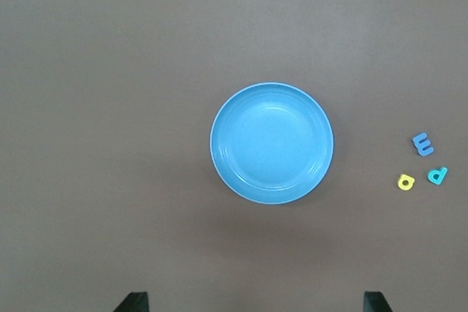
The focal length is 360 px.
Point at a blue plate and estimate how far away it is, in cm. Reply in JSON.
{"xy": [272, 139], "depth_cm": 59.9}
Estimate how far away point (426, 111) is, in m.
0.59
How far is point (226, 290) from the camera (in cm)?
66.0
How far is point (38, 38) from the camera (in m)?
0.58
